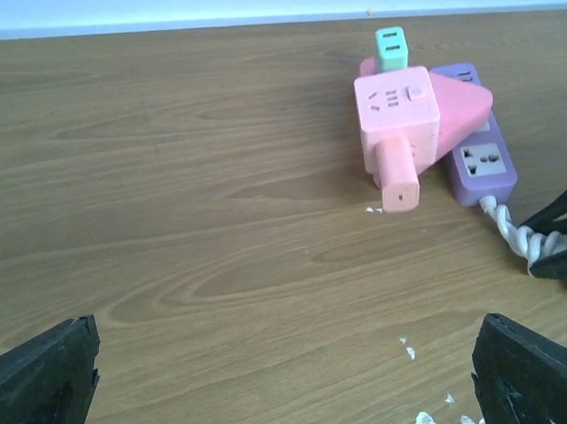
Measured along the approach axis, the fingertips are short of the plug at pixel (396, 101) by 24 centimeters.
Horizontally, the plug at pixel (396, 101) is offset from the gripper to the right.
